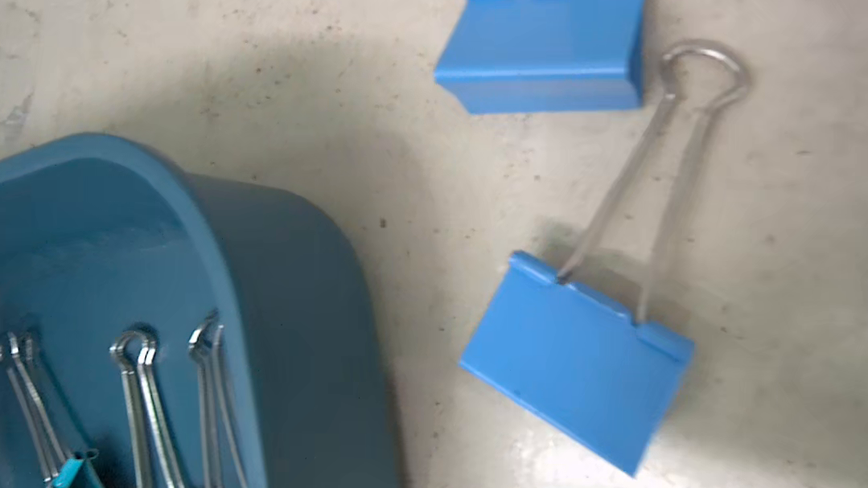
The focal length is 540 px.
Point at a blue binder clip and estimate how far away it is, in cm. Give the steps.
Position in the image: (577, 355)
Opposite edges: (546, 420), (730, 51)
Size in the image = sqrt((730 - 546)^2 + (420 - 51)^2) = 412 px
Physical size: about 9.7 cm
Distance from the camera = focal length * physical size / size in the image = 540 * 9.7 / 412 = 12.7 cm
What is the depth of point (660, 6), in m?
0.143
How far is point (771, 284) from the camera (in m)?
0.136
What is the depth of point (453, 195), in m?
0.168
